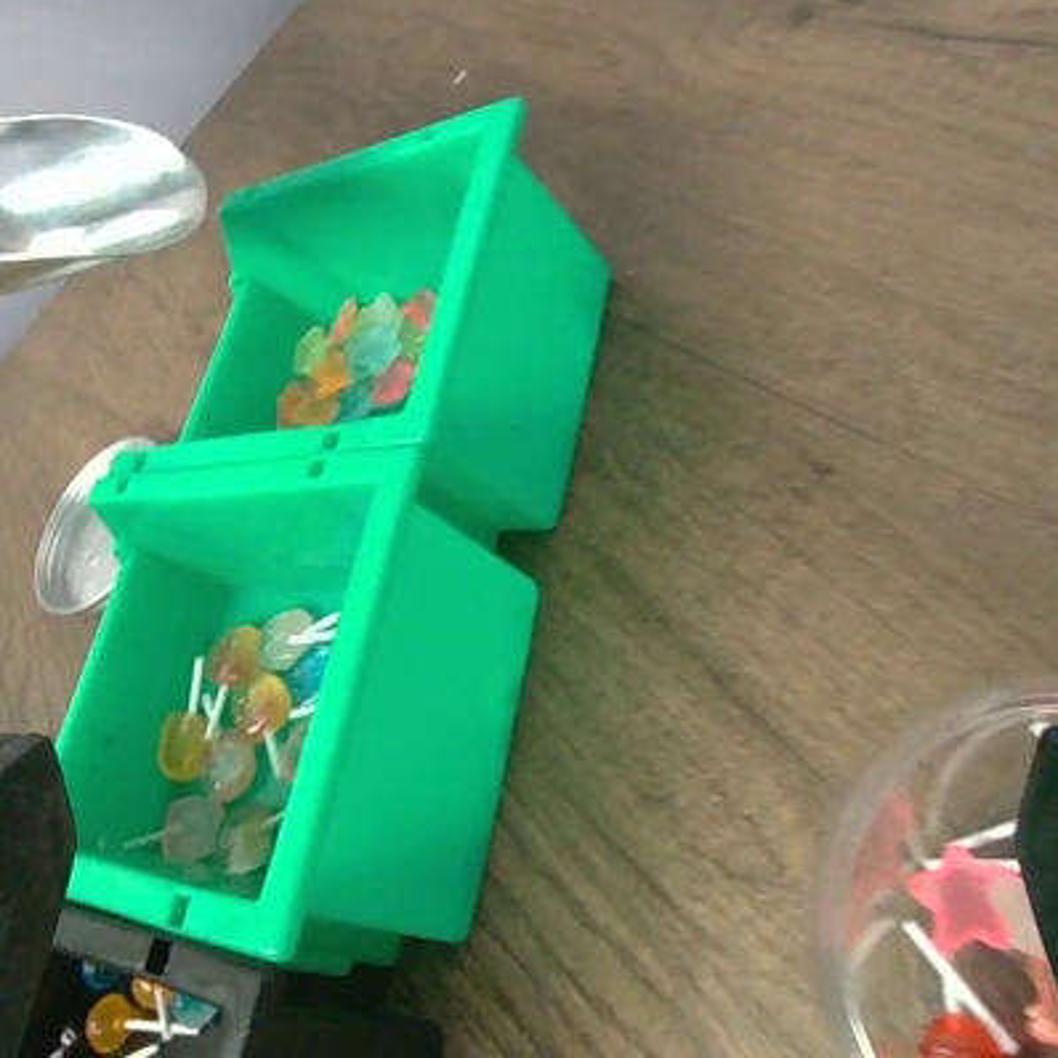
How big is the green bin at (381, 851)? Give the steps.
Physical size ~ 12.1 cm
Edge pixels: (256, 956), (328, 453)
Size in pixels = sqrt((328 - 256)**2 + (956 - 453)**2) = 508 px
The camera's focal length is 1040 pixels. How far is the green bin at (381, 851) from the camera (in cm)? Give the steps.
Depth = focal length * physical size / size in pixels = 1040 * 12.1 / 508 = 24.8 cm
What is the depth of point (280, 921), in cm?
21.6
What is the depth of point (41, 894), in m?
0.09
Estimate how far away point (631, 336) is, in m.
0.35
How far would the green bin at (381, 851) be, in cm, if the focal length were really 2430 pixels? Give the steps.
Depth = focal length * physical size / size in pixels = 2430 * 12.1 / 508 = 57.9 cm
